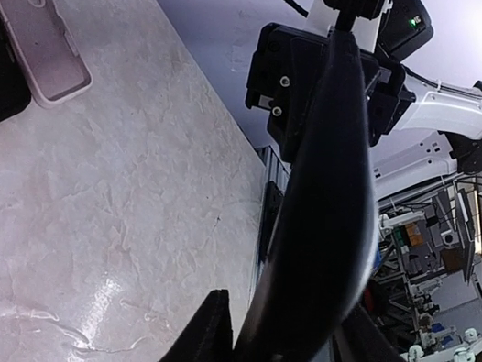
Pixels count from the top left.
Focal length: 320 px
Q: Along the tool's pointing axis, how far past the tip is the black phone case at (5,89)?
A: 13 cm
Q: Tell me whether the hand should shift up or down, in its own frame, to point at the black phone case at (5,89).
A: up
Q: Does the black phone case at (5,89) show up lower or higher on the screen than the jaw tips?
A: higher
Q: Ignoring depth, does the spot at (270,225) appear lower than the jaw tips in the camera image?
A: no
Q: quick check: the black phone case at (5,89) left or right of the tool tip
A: left
